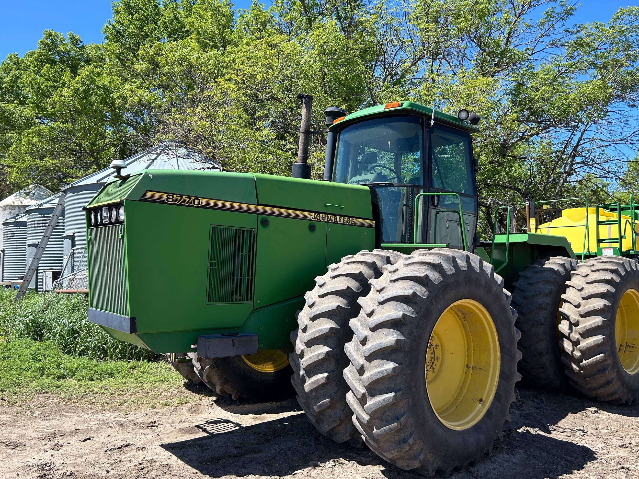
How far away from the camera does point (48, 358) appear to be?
6.98m

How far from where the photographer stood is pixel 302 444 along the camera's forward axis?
4.18 m

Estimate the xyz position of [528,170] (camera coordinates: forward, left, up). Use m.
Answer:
(17.07, -7.19, 2.37)

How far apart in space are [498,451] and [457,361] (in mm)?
761

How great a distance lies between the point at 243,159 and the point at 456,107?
249 inches

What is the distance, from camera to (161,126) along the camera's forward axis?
1872cm

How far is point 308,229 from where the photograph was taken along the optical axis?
176 inches

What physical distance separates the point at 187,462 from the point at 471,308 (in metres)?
2.53

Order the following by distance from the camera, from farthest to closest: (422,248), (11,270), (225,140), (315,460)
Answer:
(11,270)
(225,140)
(422,248)
(315,460)

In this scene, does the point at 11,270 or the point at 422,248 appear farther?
the point at 11,270

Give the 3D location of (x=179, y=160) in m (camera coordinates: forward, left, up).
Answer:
(16.71, 4.68, 2.64)

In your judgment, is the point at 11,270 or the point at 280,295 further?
the point at 11,270

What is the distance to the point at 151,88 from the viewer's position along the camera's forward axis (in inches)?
926

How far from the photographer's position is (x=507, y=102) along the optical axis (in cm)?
1739

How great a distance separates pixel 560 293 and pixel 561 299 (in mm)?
96

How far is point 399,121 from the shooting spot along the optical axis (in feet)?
16.5

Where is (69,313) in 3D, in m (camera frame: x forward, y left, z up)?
(8.38, 4.16, -1.23)

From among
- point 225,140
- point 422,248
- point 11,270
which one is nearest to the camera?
point 422,248

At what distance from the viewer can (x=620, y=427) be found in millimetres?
4765

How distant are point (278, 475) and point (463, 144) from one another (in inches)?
154

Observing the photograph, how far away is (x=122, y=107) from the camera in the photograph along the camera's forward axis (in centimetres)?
2371

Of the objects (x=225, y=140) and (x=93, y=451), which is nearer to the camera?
(x=93, y=451)

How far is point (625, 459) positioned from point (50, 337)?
786 cm
